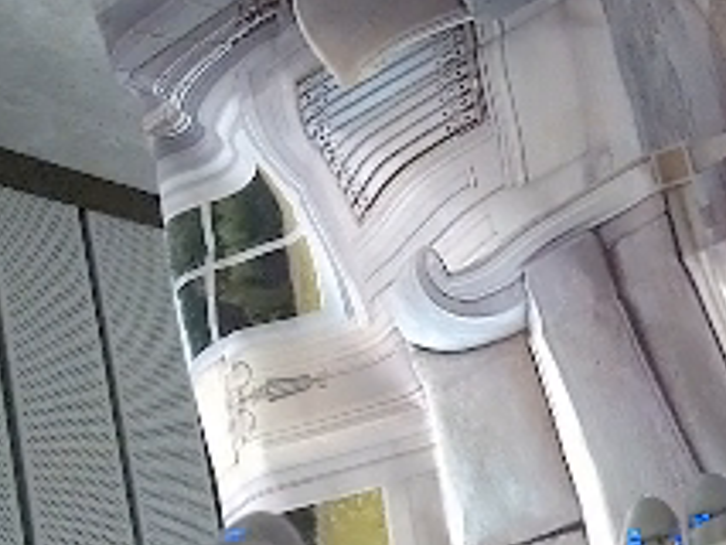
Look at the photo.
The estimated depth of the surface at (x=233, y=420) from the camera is 82 cm.
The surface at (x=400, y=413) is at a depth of 74 cm.
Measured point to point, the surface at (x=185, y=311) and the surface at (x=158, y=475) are 82 cm apart.
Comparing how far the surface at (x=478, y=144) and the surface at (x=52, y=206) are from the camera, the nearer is the surface at (x=478, y=144).
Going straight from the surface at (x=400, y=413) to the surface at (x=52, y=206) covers 123 cm.
